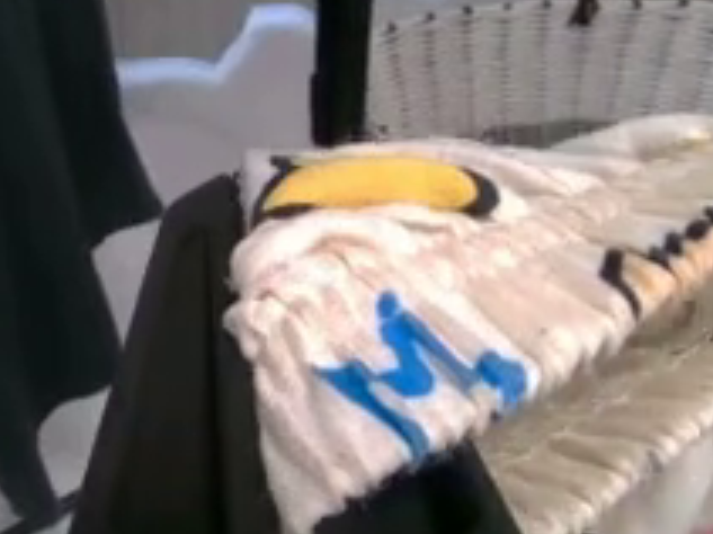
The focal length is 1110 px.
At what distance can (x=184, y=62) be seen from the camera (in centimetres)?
160.7

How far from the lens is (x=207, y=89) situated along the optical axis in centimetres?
160.3

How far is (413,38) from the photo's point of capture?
3.297 ft

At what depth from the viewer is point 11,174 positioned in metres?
0.669

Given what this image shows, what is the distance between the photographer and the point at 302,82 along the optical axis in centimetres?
162.4

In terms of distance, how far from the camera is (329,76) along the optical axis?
825mm
